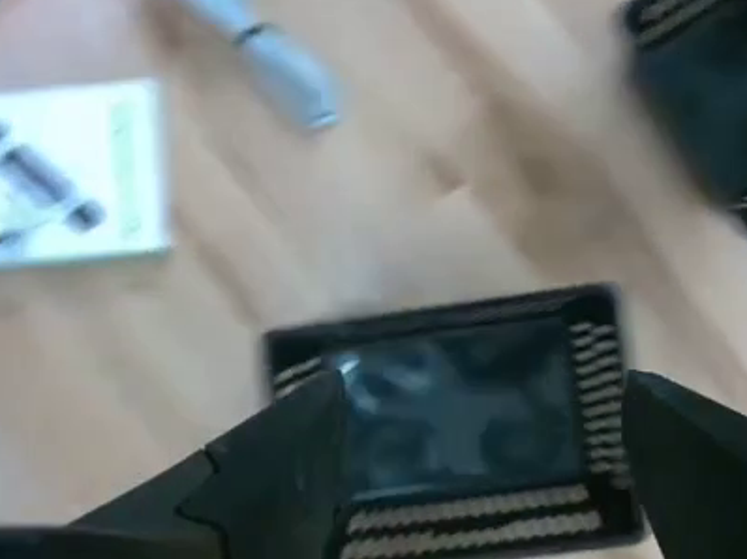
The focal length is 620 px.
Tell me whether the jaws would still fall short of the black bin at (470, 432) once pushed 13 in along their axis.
no

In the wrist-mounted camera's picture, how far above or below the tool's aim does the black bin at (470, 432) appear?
4.5 in down

